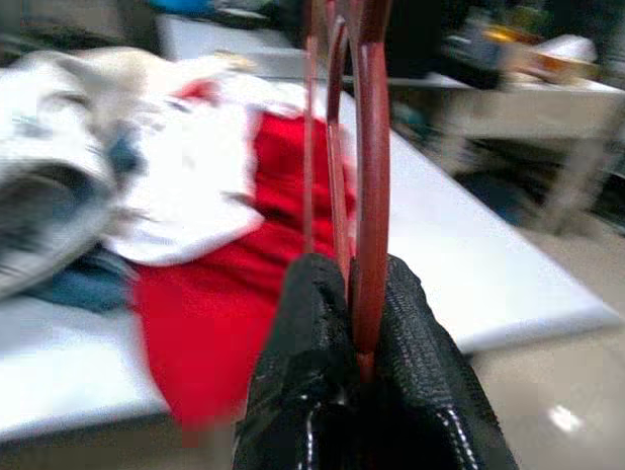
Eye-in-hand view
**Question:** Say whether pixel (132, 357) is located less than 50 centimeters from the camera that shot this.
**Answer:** Yep.

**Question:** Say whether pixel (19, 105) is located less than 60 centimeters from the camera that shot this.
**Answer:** Yep.

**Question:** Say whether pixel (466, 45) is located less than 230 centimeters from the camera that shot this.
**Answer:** Yep.

